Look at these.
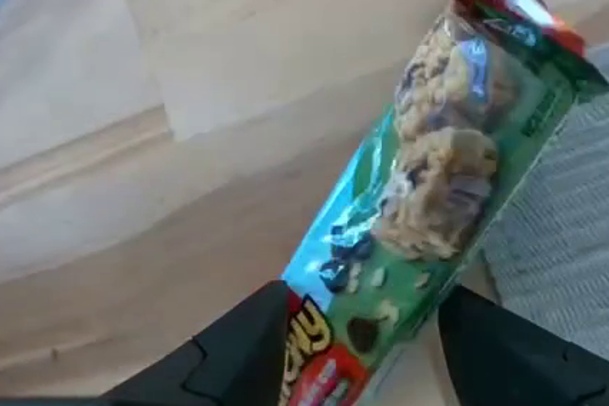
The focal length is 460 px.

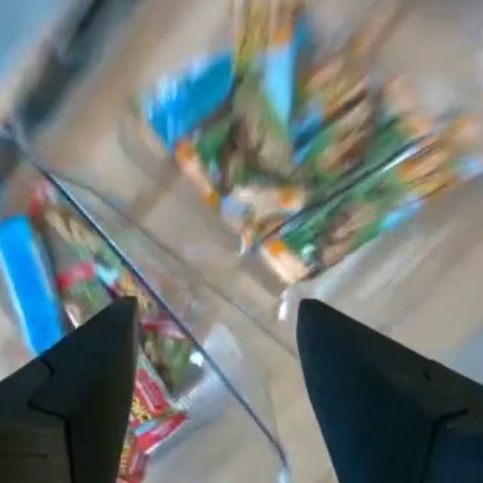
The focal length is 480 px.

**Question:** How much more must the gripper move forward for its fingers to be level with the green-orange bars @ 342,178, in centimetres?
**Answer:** 17.4 cm

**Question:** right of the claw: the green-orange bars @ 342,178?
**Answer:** yes

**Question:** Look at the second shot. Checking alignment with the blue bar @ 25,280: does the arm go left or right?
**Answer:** left

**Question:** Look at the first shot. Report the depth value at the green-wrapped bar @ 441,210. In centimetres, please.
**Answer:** 8.4 cm

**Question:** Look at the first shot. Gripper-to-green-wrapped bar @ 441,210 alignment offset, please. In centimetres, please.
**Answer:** right by 1.1 cm and up by 2.9 cm

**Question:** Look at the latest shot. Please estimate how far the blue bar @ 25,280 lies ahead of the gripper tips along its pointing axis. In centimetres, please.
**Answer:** 20.0 cm

